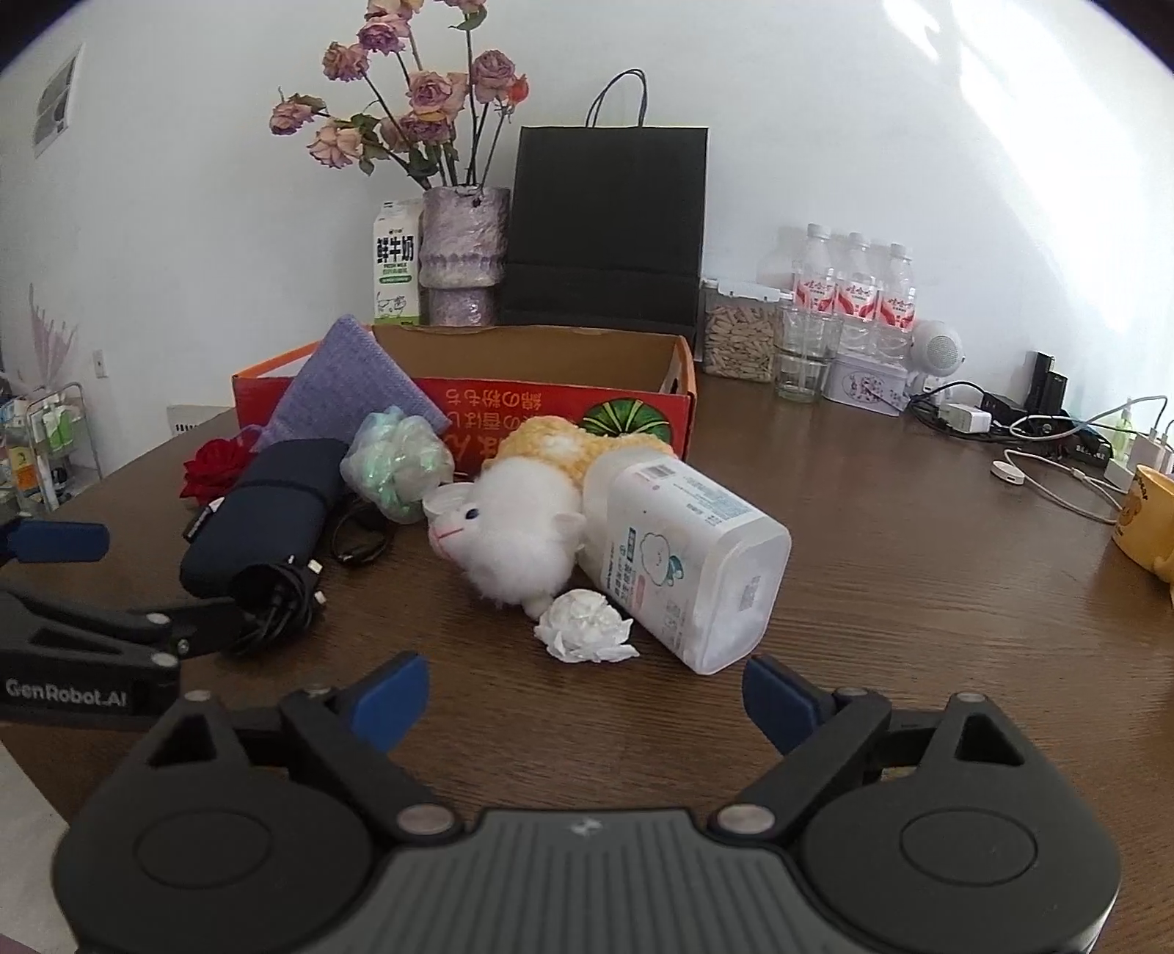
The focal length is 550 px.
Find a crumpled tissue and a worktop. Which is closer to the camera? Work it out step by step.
Crumpled tissue: pixel (584, 628), depth ≈ 20.8 cm
Worktop: pixel (918, 558), depth ≈ 29.9 cm
Depths: 20.8 < 29.9
Closer to the camera: crumpled tissue
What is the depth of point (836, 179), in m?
0.597
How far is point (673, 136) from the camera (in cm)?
53.9
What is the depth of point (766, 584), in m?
0.198
